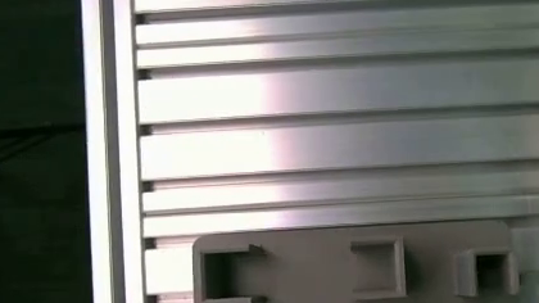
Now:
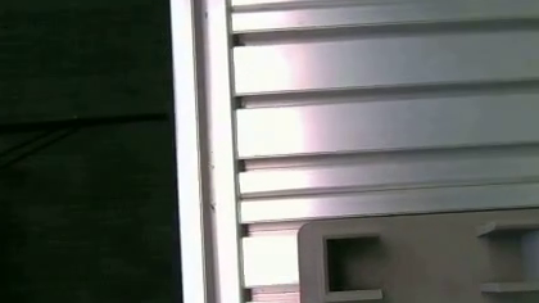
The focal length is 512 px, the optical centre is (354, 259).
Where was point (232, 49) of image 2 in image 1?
[138, 82]
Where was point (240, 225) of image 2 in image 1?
[144, 239]
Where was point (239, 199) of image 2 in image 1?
[143, 216]
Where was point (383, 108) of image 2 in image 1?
[270, 135]
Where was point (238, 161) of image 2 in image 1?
[142, 182]
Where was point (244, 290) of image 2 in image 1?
[147, 297]
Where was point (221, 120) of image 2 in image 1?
[127, 145]
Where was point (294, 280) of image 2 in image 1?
[190, 288]
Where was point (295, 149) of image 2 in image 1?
[194, 172]
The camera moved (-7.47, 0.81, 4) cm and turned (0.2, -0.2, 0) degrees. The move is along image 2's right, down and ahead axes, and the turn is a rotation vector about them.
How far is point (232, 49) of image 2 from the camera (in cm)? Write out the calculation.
Match in image 1: (138, 82)
Lens distortion: small
Corrected for the turn = (138, 82) rotated by (-0.2, 0.2, 0) degrees = (140, 84)
Parallax in x = 140 − 232 = -92 px
Pixels from centre = 140 − 354 = -214 px
Depth = (focal length × move right − pixels from centre × move ahead) ÷ parallax = (512 × (-7.47) − (-214) × 4) ÷ (-92) = (-3824.64 − (-856)) ÷ (-92) = -2968.64 ÷ (-92) = 32.3 cm
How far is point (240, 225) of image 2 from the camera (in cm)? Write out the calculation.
Match in image 1: (144, 239)
Lens distortion: small
Corrected for the turn = (144, 239) rotated by (-0.2, 0.2, 0) degrees = (146, 241)
Parallax in x = 146 − 240 = -94 px
Pixels from centre = 146 − 354 = -208 px
Depth = (focal length × move right − pixels from centre × move ahead) ÷ parallax = (512 × (-7.47) − (-208) × 4) ÷ (-94) = (-3824.64 − (-832)) ÷ (-94) = -2992.64 ÷ (-94) = 31.8 cm
